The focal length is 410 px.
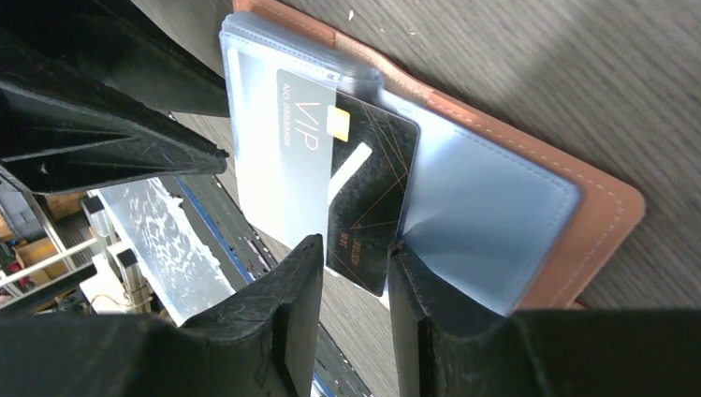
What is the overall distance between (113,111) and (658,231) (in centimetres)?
16.9

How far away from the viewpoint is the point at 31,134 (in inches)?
6.16

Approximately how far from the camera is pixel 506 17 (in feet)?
0.30

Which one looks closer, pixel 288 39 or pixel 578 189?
pixel 578 189

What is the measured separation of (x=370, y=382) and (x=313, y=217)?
5.20 inches

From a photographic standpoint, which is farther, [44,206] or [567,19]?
[44,206]

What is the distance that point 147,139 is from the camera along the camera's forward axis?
0.530 ft

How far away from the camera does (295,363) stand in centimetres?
8.3

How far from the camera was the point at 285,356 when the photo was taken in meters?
0.07

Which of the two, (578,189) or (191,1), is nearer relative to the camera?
(578,189)

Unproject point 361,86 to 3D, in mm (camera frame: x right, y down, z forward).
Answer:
(3, -33, 121)

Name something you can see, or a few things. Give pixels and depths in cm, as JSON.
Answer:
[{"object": "open holder", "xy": [579, 213], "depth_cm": 9.6}]

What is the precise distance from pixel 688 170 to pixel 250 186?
0.15 m

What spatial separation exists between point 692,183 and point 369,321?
15.7 centimetres

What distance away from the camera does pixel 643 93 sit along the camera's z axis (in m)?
0.08

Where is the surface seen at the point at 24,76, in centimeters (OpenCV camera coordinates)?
(-10.3, -3.9, 12.9)

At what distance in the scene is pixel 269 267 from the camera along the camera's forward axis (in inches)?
11.01

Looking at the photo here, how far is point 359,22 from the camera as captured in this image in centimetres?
12.5
